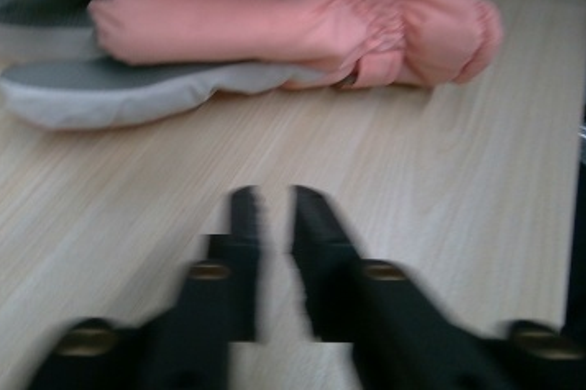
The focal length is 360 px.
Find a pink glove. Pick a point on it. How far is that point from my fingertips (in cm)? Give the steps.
Where the fingertips would meet: pixel (273, 217), depth ≈ 11.4 cm
Pink glove: pixel (421, 41), depth ≈ 15.2 cm
Forward = object depth − fingertip depth = 15.2 − 11.4 = 3.8 cm
Right of the fingertips ≈ 6.7 cm
Down from the fingertips ≈ -7.3 cm
Total distance = √(forward² + right² + down²) = √(3.8² + 6.7² + (-7.3)²) = 10.6 cm
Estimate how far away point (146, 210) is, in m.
0.139
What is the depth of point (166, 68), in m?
0.139
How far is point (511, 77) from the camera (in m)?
0.205
